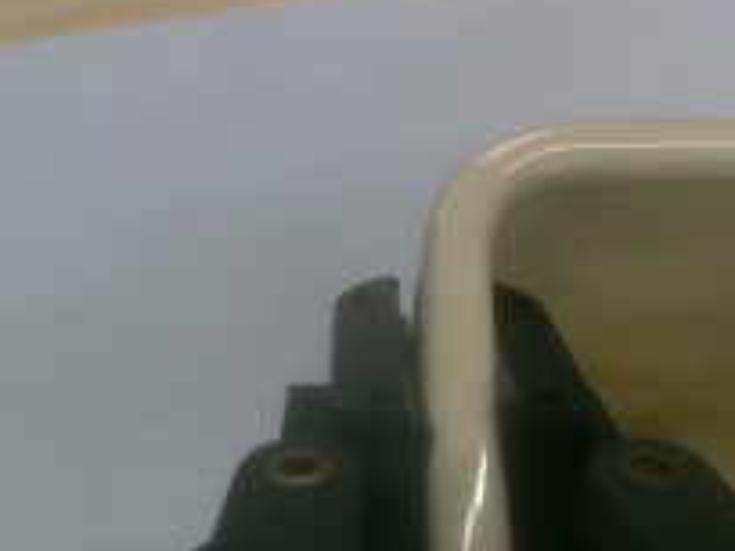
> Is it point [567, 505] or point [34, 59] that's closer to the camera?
point [567, 505]
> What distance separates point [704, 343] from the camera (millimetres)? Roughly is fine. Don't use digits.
one hundred eighteen millimetres
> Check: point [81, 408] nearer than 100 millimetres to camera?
no
